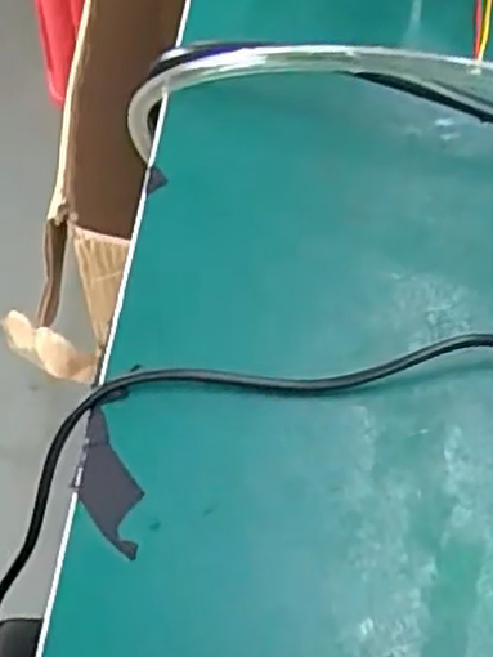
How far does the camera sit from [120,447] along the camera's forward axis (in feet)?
0.832

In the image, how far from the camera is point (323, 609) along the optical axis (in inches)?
9.04

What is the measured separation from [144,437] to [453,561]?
0.088 metres

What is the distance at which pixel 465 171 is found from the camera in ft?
0.955

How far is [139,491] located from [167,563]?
0.82 inches

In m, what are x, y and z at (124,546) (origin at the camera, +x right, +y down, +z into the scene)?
(-0.031, 0.056, 0.240)

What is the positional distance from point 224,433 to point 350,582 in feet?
0.174

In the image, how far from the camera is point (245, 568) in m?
0.237

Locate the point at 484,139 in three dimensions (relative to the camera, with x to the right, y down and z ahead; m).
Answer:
(0.076, -0.060, 0.295)

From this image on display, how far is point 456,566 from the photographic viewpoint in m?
0.232

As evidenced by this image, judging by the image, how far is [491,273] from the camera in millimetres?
274

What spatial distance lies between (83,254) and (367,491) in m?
0.459

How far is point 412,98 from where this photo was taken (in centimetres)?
29.2

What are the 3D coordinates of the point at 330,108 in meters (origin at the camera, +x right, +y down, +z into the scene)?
(0.027, -0.069, 0.298)

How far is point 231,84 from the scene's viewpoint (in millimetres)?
302

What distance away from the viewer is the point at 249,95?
30.4cm
